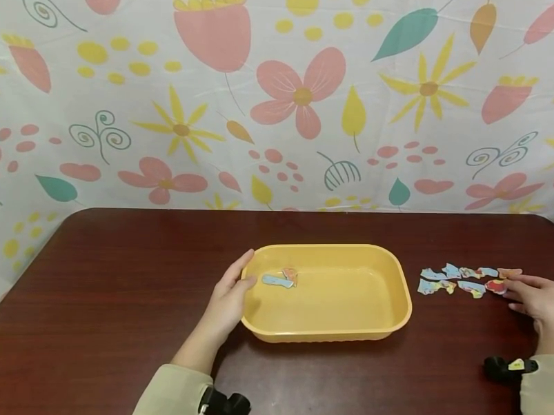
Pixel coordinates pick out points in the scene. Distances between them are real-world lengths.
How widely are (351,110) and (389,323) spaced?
363mm

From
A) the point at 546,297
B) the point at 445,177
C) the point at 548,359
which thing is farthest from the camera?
the point at 445,177

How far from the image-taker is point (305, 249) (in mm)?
574

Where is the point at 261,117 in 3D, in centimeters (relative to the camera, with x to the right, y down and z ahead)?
(-2.1, -14.7, 49.4)

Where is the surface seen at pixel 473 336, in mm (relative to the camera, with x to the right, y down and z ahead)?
(296, 218, 454)

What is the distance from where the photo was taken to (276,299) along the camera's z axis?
0.528 m

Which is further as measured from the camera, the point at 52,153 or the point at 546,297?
the point at 52,153

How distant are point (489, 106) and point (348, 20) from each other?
0.229m

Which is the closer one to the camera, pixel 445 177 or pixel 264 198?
pixel 445 177

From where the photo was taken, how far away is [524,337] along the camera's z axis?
447 millimetres

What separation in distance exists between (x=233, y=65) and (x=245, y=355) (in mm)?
435

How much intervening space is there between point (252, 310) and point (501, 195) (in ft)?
1.702

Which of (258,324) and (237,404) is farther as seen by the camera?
(258,324)

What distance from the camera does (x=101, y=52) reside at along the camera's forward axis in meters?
0.437

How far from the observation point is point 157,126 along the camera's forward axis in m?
0.527

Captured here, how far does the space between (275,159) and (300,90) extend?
0.145 metres

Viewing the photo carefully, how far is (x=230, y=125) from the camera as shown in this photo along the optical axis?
0.511 m

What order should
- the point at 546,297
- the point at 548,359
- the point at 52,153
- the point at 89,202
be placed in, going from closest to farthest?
the point at 548,359 → the point at 546,297 → the point at 52,153 → the point at 89,202

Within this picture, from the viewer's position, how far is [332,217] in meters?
0.695

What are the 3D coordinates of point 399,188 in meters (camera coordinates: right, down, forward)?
(0.235, -0.041, 0.606)

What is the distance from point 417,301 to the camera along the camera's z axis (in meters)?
0.514

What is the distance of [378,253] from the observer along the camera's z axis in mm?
563

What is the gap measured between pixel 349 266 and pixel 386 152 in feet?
0.742
